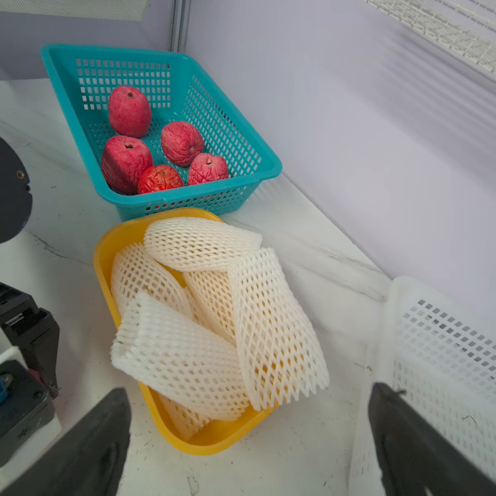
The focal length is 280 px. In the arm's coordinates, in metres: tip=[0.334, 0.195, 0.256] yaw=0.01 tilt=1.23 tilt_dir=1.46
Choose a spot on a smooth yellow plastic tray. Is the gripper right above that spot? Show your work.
Smooth yellow plastic tray: pixel (219, 435)
Going straight down, the gripper lands at: (167, 473)
Error right in the picture ~ 0.034 m
Error up in the picture ~ 0.023 m
Picture right, in the arm's axes = (cos(yaw), sin(yaw)) = (cos(0.01), sin(0.01)) = (1.000, 0.010)
Picture up, in the arm's axes = (-sin(yaw), cos(yaw)) = (-0.010, 1.000)
Move = error right * picture right + error up * picture up = 0.034 * (1.000, 0.010) + 0.023 * (-0.010, 1.000) = (0.034, 0.023) m
Target = tip + move = (0.334, 0.195) + (0.034, 0.023) = (0.368, 0.218) m
Distance to move = sqrt(0.034**2 + 0.023**2) = 0.041 m
Lined up (within 0.02 m)? 0.041 >= 0.02, so no
